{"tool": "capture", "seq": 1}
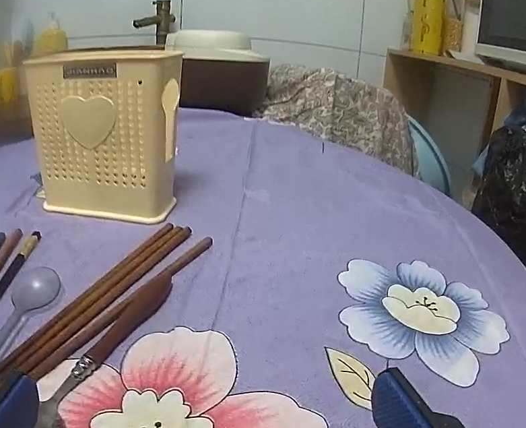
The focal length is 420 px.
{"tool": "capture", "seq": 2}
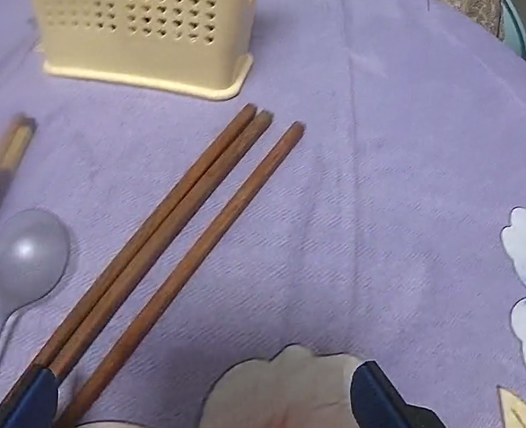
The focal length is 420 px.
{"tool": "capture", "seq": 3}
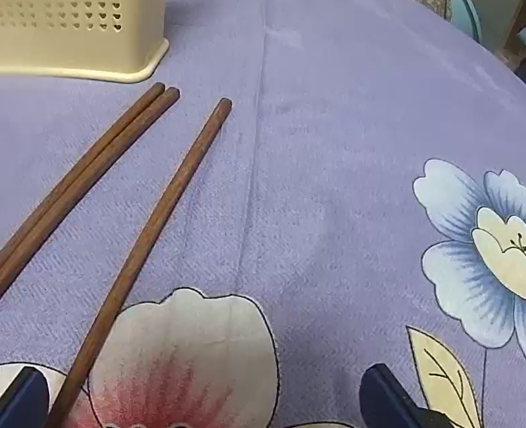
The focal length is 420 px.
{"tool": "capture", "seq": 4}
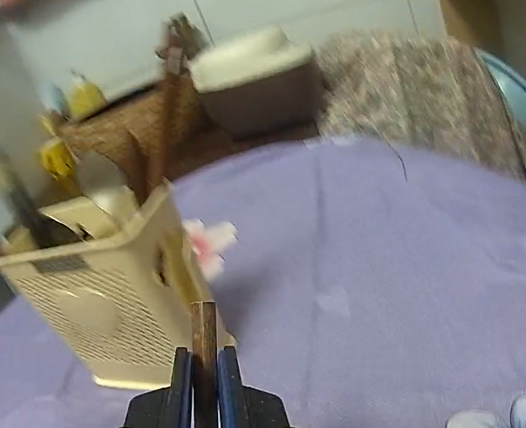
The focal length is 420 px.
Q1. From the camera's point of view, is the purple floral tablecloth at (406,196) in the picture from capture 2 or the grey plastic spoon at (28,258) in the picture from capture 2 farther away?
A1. The purple floral tablecloth is the farther one.

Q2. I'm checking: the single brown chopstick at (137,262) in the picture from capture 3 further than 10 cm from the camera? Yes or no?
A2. Yes.

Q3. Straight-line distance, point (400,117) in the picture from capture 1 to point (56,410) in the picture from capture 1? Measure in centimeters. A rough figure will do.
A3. Straight line: 95 cm.

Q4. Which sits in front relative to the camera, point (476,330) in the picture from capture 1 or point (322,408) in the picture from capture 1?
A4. point (322,408) in the picture from capture 1

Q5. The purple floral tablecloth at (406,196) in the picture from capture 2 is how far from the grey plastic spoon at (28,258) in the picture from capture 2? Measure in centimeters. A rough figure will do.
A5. Looks like 17 cm.

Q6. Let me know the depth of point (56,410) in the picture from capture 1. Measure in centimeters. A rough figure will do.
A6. Point (56,410) in the picture from capture 1 sits about 17 cm away.

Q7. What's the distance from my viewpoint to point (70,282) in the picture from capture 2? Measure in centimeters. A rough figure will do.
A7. 14 cm, roughly.

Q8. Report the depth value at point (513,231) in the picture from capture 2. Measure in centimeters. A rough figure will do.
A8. It's 20 cm away.

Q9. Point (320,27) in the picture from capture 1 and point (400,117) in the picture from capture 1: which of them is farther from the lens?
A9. The more distant is point (320,27) in the picture from capture 1.

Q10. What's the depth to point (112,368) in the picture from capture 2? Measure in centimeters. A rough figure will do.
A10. It's roughly 13 cm from the lens.

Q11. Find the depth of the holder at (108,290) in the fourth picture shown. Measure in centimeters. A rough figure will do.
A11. The depth is 25 cm.

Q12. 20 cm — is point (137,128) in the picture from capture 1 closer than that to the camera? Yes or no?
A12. No.

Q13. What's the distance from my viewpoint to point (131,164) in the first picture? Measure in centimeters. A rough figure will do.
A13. Somewhere near 35 cm.

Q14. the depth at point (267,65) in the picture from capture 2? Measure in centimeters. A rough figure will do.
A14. Somewhere near 26 cm.

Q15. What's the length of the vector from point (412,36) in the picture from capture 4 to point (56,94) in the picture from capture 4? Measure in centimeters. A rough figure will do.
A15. Straight line: 103 cm.

